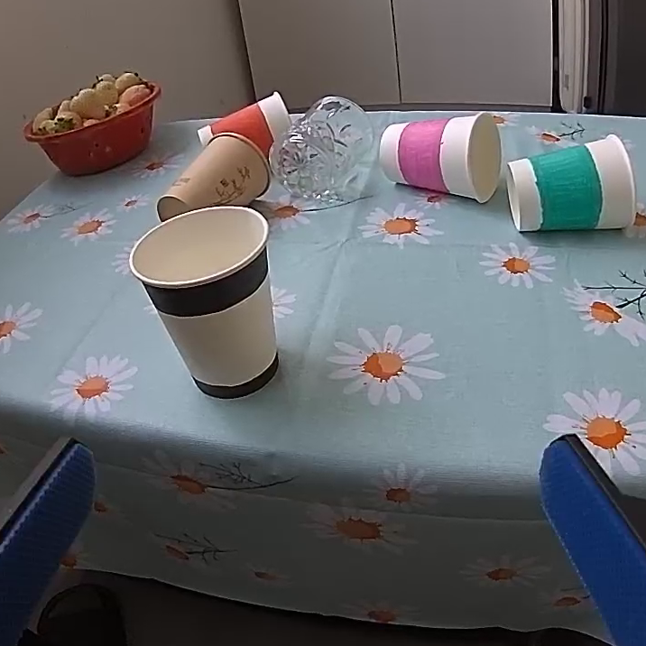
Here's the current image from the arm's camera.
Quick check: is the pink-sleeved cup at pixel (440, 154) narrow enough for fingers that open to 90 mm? Yep
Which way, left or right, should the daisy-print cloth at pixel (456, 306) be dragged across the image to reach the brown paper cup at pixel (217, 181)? Left
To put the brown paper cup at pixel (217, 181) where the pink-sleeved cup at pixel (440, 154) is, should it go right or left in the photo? Right
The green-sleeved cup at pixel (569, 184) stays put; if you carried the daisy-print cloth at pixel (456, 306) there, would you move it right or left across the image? Right
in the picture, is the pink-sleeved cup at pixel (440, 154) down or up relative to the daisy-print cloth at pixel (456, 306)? Up
